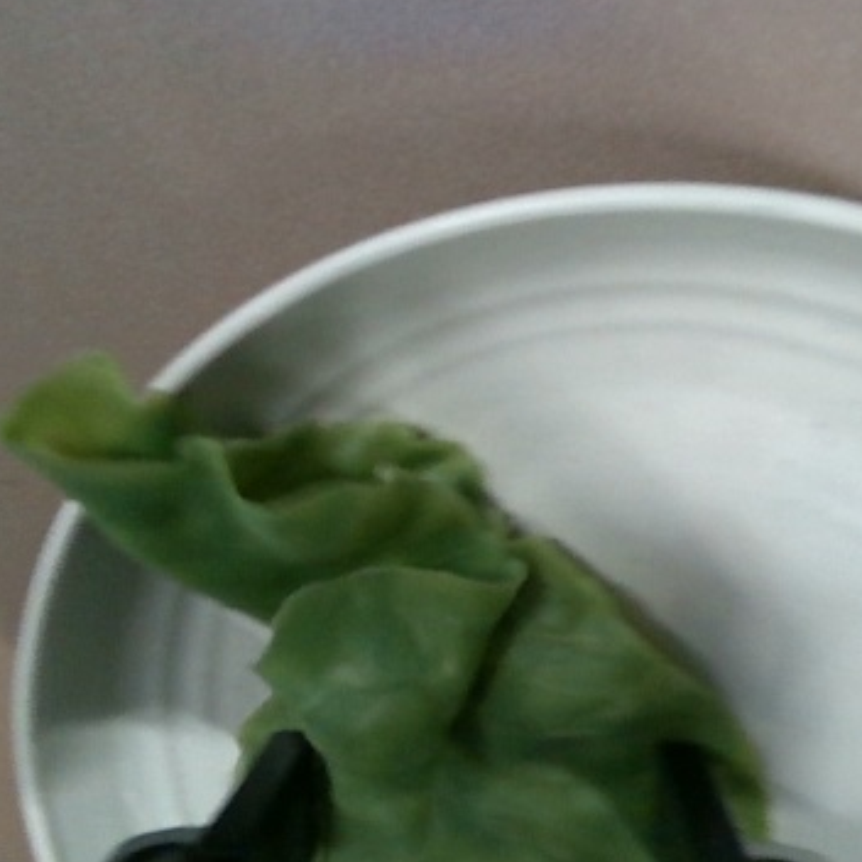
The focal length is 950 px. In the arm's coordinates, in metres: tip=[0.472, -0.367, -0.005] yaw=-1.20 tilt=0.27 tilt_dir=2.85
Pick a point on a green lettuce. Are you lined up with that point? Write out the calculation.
Green lettuce: pixel (483, 699)
Spot straight below the gripper: (484, 810)
Offset right in the picture ≈ 0.005 m
Offset up in the picture ≈ 0.031 m
Picture right, in the arm's axes = (cos(yaw), sin(yaw)) = (cos(-1.20), sin(-1.20)) = (0.362, -0.932)
Picture up, in the arm's axes = (-sin(yaw), cos(yaw)) = (0.932, 0.362)
Move = offset right * picture right + offset up * picture up = 0.005 * (0.362, -0.932) + 0.031 * (0.932, 0.362) = (0.031, 0.007) m
Goal = tip + move = (0.472, -0.367) + (0.031, 0.007) = (0.503, -0.360) m
Distance to move = sqrt(0.031^2 + 0.007^2) = 0.032 m
Lined up (within 0.02 m)? 0.032 >= 0.02, so no
